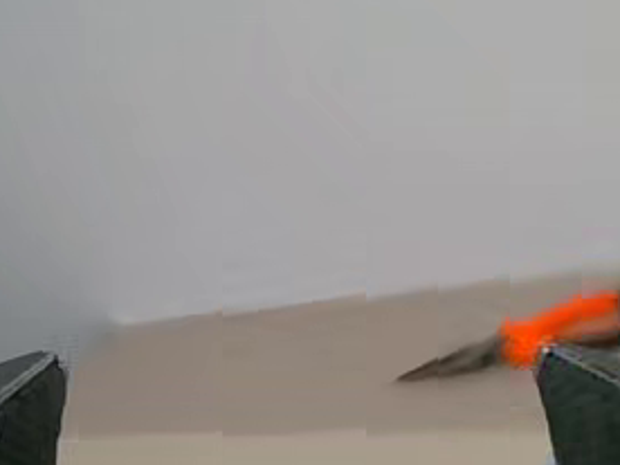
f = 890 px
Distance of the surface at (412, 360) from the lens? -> 55.6 cm
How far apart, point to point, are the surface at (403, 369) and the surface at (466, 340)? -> 4.2 cm
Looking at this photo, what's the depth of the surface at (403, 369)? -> 55.0 cm
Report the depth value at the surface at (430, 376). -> 53.1 cm
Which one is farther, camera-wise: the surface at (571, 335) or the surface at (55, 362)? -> the surface at (571, 335)
